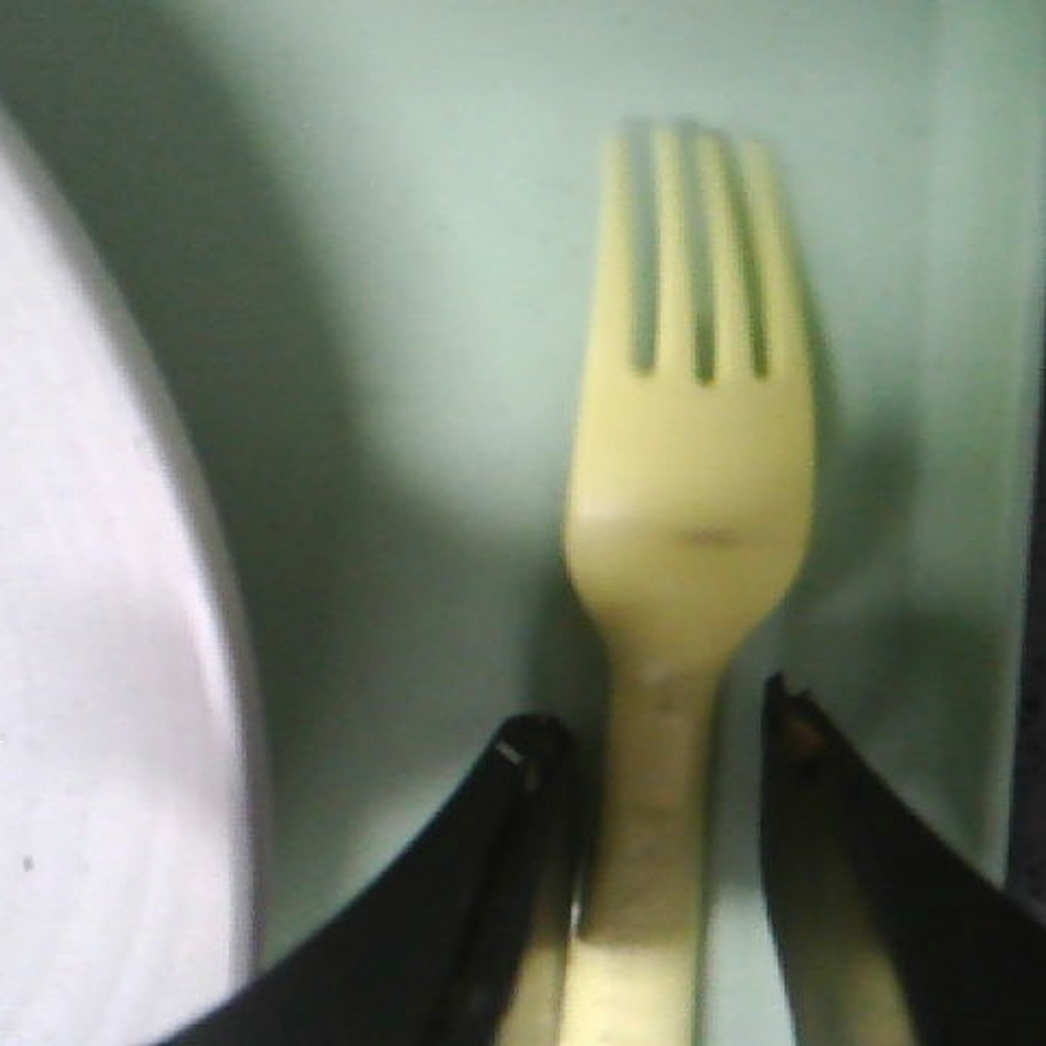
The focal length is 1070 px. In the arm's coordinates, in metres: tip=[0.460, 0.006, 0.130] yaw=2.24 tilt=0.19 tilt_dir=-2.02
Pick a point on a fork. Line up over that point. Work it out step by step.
Fork: pixel (689, 489)
Going straight down, the gripper lands at: (670, 792)
Offset right in the image: about 0.002 m
Offset up in the image: about 0.034 m
Image right, in the arm's axes = (cos(yaw), sin(yaw)) = (cos(2.24), sin(2.24)) = (-0.620, 0.784)
Image up, in the arm's axes = (-sin(yaw), cos(yaw)) = (-0.784, -0.620)
Move = offset right * image right + offset up * image up = 0.002 * (-0.620, 0.784) + 0.034 * (-0.784, -0.620) = (-0.028, -0.020) m
New position = tip + move = (0.460, 0.006) + (-0.028, -0.020) = (0.432, -0.014) m
Length of the move = sqrt((-0.028)^2 + (-0.020)^2) = 0.034 m
Lined up before the move (within 0.02 m)? 0.034 >= 0.02, so no
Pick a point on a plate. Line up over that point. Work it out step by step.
Plate: pixel (105, 898)
Going straight down, the gripper lands at: (670, 792)
Offset right in the image: about -0.065 m
Offset up in the image: about -0.013 m
Image right, in the arm's axes = (cos(yaw), sin(yaw)) = (cos(2.24), sin(2.24)) = (-0.620, 0.784)
Image up, in the arm's axes = (-sin(yaw), cos(yaw)) = (-0.784, -0.620)
Move = offset right * image right + offset up * image up = -0.065 * (-0.620, 0.784) + (-0.013) * (-0.784, -0.620) = (0.050, -0.043) m
New position = tip + move = (0.460, 0.006) + (0.050, -0.043) = (0.510, -0.037) m
Length of the move = sqrt(0.050^2 + (-0.043)^2) = 0.066 m
Lined up before the move (within 0.02 m)? 0.066 >= 0.02, so no
